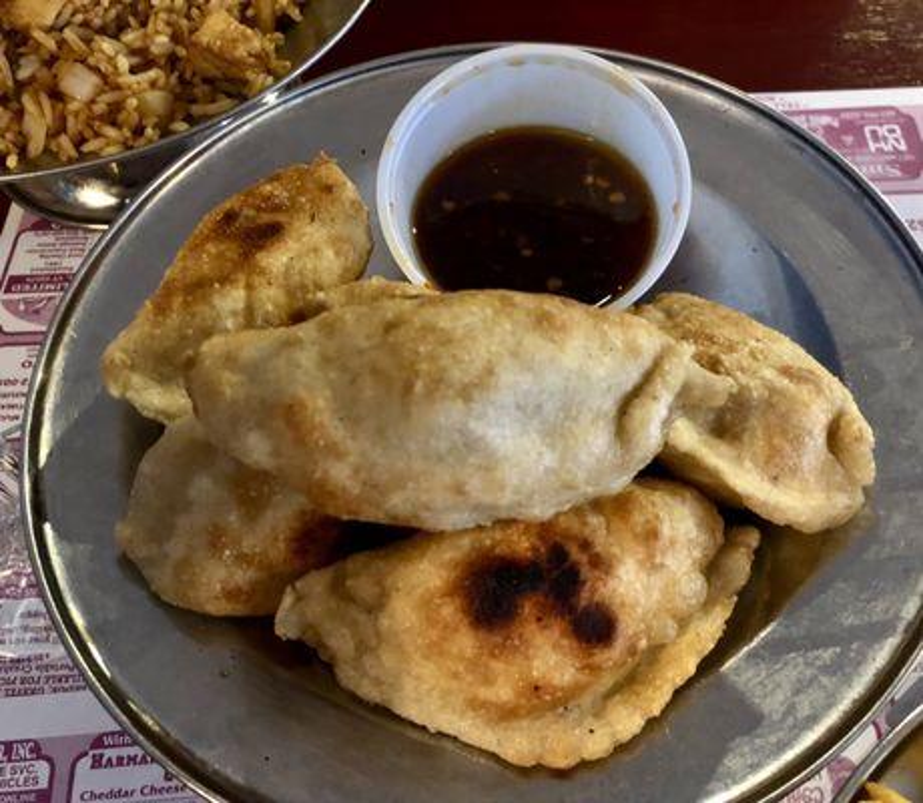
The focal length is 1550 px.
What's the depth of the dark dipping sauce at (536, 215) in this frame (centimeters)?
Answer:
Approximately 35.8 cm.
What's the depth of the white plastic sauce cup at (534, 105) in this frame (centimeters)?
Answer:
Approximately 36.4 cm.
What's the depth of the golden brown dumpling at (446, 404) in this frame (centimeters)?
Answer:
Approximately 27.1 cm.
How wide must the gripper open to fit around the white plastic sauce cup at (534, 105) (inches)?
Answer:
Just about 2.6 in.
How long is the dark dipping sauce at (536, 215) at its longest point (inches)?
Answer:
It's 2.2 in long.
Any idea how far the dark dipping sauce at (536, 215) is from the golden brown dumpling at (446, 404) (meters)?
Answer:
Roughly 0.100 m.
